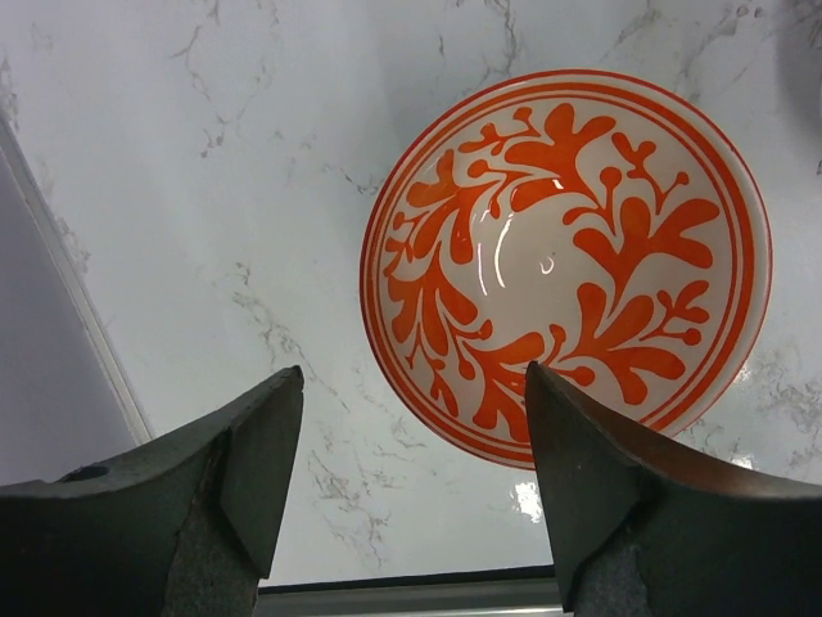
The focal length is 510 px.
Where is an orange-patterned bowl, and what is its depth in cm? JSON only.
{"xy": [572, 224], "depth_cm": 17.9}
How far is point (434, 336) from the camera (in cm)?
17.2
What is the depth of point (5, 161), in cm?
24.2
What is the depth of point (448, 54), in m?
0.195
